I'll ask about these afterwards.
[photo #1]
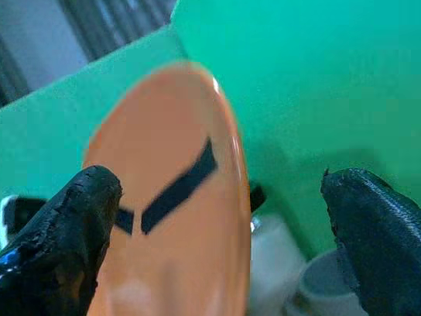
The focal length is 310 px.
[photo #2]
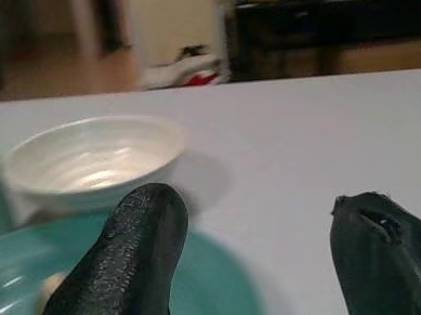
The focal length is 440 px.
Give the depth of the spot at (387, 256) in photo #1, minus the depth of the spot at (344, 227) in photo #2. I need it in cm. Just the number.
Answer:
-2.1
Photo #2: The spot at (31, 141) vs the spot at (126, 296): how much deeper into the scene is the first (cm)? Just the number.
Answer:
34.0
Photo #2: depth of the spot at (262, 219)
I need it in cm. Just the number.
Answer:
36.8
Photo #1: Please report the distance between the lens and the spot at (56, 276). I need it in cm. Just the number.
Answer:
6.2
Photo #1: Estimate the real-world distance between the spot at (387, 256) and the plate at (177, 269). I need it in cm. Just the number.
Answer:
14.3
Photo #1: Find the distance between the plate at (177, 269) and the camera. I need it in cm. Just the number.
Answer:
19.1
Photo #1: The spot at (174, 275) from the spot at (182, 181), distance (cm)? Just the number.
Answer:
6.0
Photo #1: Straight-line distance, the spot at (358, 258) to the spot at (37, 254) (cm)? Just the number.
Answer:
7.7
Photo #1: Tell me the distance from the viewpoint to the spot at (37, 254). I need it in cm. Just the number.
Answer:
6.0
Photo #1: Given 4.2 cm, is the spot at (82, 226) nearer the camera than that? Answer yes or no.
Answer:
no
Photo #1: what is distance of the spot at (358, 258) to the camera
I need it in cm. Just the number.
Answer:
8.4
